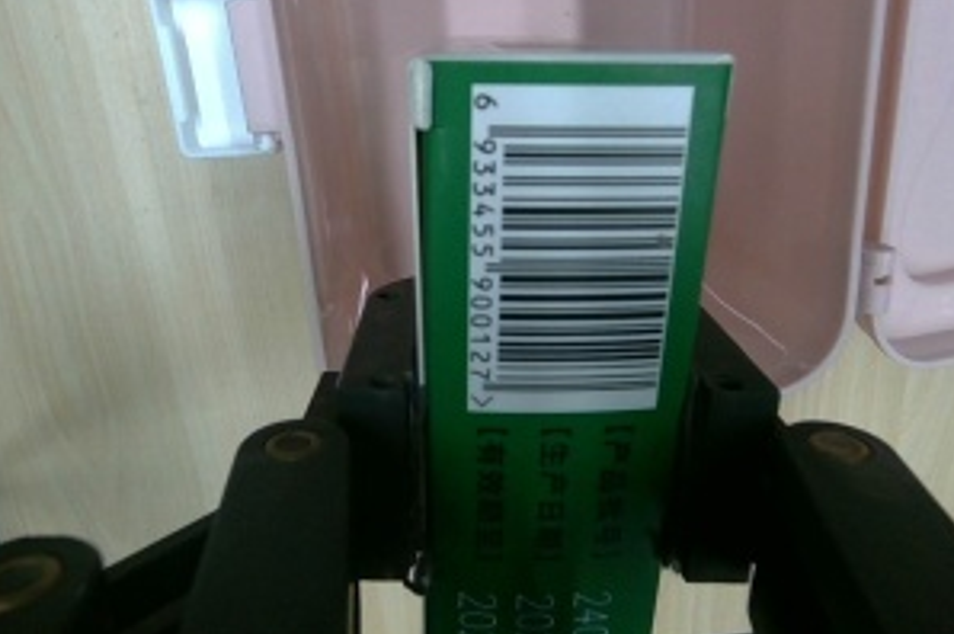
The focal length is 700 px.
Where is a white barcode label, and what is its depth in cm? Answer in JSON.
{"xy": [581, 145], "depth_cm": 6.8}
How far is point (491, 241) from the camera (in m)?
0.071
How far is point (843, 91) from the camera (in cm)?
19.2
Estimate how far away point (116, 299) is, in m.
0.318
